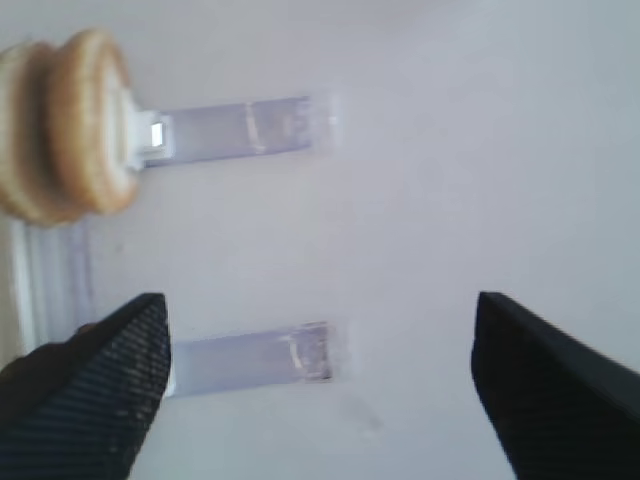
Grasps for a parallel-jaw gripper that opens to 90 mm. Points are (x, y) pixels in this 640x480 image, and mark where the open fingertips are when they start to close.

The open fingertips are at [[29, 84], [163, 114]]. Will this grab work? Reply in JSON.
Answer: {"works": true}

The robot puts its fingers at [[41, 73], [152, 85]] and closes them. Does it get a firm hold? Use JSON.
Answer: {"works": true}

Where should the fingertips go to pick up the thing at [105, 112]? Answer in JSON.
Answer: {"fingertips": [[25, 139], [170, 97]]}

